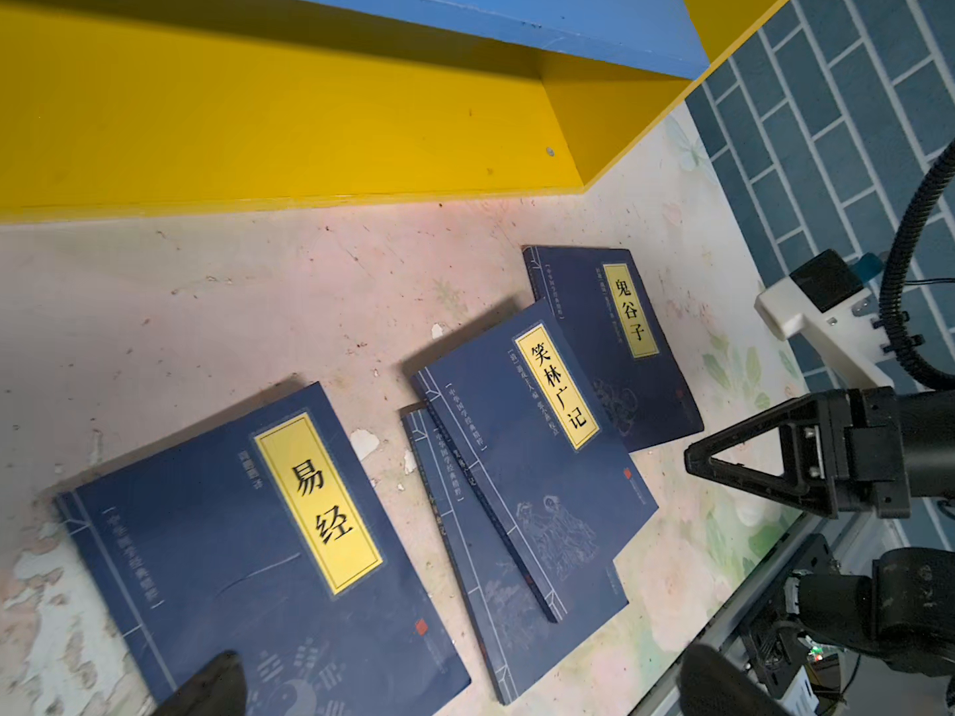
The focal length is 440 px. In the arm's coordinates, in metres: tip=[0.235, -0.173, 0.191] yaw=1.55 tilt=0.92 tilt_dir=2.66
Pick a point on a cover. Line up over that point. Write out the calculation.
Cover: pixel (237, 542)
Where the gripper would land: (304, 599)
Gap right in the picture ≈ -0.036 m
Gap up in the picture ≈ 0.026 m
Picture right, in the arm's axes = (cos(yaw), sin(yaw)) = (cos(1.55), sin(1.55)) = (0.021, 1.000)
Picture up, in the arm's axes = (-sin(yaw), cos(yaw)) = (-1.000, 0.021)
Move = gap right × picture right + gap up × picture up = -0.036 × (0.021, 1.000) + 0.026 × (-1.000, 0.021) = (-0.027, -0.035) m
Goal = tip + move = (0.235, -0.173) + (-0.027, -0.035) = (0.208, -0.208) m
Length of the move = √((-0.027)² + (-0.035)²) = 0.044 m
Lined up to begin with (within 0.02 m)? 0.044 ≥ 0.02, so no
